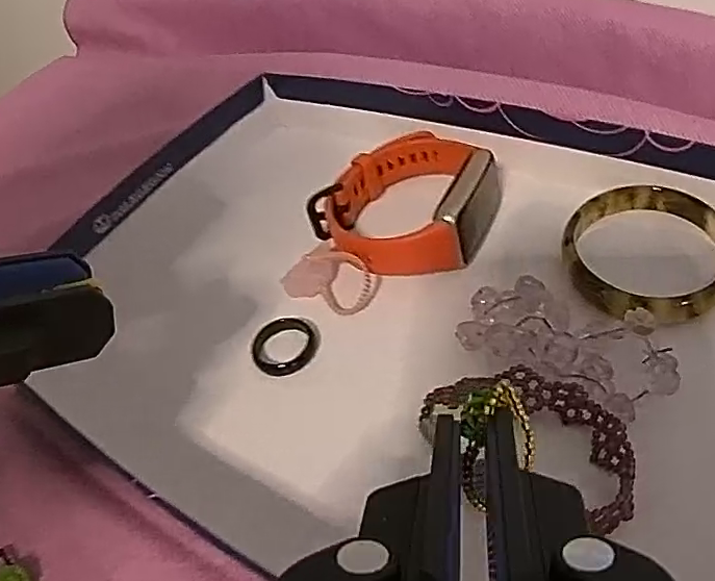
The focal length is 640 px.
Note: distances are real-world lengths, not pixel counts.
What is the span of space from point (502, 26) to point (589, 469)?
232 mm

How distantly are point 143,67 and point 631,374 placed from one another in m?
0.38

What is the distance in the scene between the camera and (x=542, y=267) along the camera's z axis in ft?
0.69

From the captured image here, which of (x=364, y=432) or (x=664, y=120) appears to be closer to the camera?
(x=364, y=432)

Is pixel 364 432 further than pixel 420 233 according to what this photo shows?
No

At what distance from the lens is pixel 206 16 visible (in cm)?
43.0

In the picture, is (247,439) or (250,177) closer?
(247,439)

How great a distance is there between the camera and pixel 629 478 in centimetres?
14.5

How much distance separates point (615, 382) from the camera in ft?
0.56

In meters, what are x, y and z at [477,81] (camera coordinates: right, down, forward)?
(0.050, -0.091, 0.265)

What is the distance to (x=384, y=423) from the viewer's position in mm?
184

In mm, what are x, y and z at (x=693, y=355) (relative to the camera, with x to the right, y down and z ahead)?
(100, 20, 171)

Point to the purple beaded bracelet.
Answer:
(602, 427)

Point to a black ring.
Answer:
(285, 346)

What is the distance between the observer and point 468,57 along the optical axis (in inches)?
12.56

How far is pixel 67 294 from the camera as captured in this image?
139mm

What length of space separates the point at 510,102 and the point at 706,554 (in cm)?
17.8

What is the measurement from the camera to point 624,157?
0.22 meters

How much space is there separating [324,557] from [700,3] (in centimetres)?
28.6
